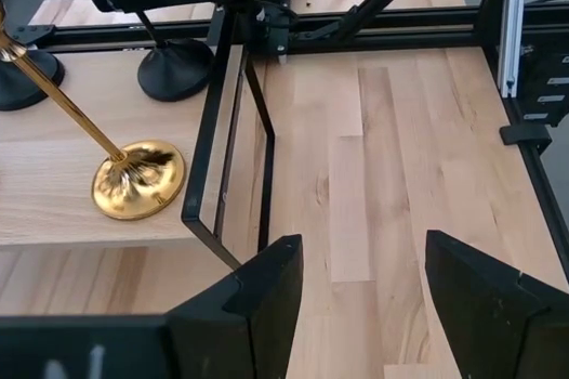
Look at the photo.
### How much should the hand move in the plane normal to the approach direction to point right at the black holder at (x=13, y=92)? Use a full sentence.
The alignment correction needed for the black holder at (x=13, y=92) in the gripper's frame is 0.286 metres to the left and 0.030 metres up.

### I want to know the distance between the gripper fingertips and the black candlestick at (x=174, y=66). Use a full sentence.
The straight-line distance between the gripper tips and the black candlestick at (x=174, y=66) is 0.273 metres.

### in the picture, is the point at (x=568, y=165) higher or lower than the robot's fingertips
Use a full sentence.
In the picture, the point at (x=568, y=165) appears higher than the robot's fingertips.

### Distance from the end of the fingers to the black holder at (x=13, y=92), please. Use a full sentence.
Measured from the fingertips, the black holder at (x=13, y=92) is 0.355 metres away.

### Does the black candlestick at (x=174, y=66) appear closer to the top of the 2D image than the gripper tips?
Yes.

